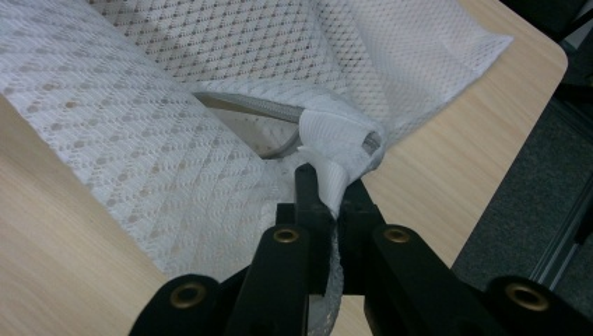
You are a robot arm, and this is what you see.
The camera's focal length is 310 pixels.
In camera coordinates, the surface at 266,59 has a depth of 10 inches.
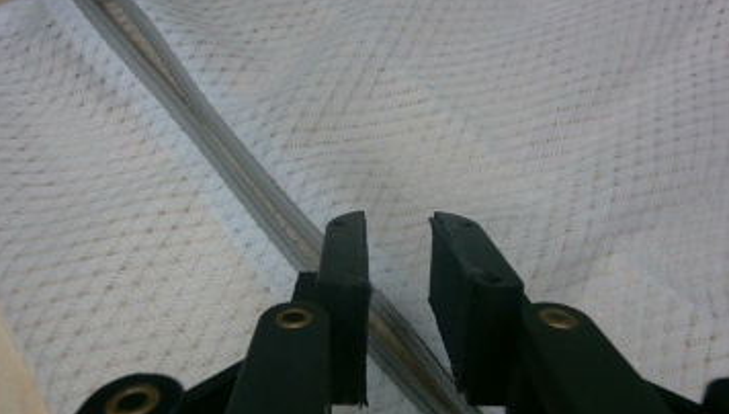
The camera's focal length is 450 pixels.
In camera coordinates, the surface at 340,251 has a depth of 3 inches.
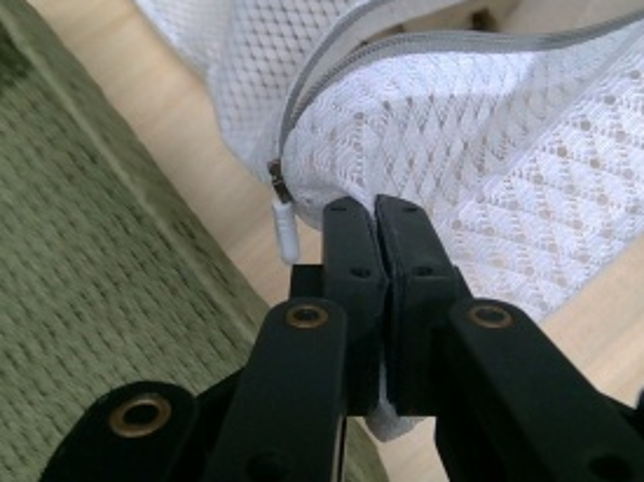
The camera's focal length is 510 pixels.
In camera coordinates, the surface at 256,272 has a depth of 13 inches.
